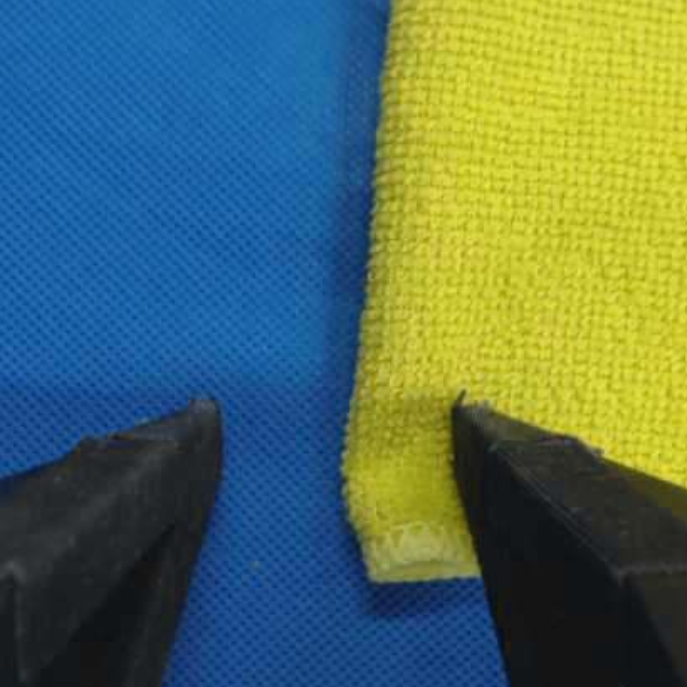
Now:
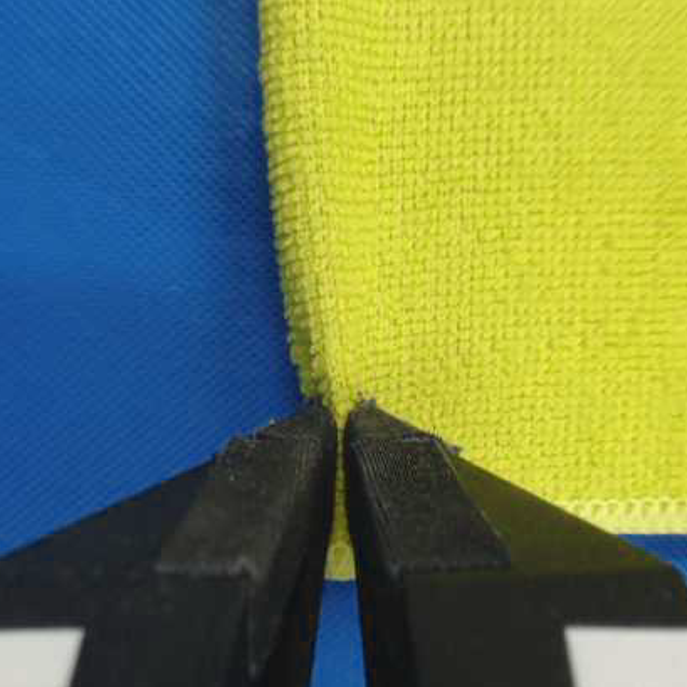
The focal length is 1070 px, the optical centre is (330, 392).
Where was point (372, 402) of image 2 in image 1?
moved
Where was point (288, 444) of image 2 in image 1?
on the gripper
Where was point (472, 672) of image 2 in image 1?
on the gripper
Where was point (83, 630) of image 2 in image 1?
on the gripper
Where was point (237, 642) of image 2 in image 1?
on the gripper
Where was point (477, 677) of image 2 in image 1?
on the gripper
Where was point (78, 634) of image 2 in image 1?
on the gripper
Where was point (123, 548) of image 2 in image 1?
on the gripper
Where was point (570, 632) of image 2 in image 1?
on the gripper
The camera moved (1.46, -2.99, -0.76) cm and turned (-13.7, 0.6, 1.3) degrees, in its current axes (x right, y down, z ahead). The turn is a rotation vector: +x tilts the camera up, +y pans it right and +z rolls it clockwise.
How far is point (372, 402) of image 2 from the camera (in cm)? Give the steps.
Match in image 1: it moved, so can't triangulate
Depth ~ 15.5 cm
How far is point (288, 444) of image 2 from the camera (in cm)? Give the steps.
Match in image 1: it moves with the camera, so can't triangulate
Depth ~ 13.2 cm
